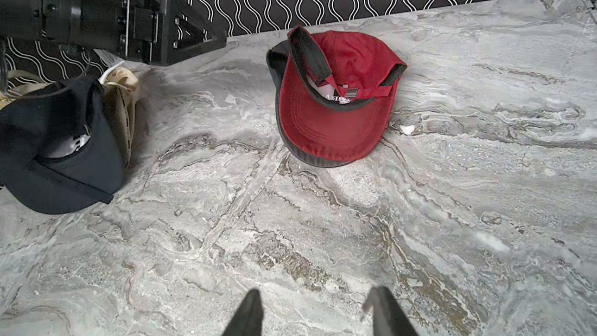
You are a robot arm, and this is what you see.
**Need the left-right offset of the buckle at (350, 93) wrt the fingertips.**
right 4.4 centimeters

**Along the approach direction, how far must the gripper still advance to reach the buckle at (350, 93)?**
approx. 41.4 centimeters

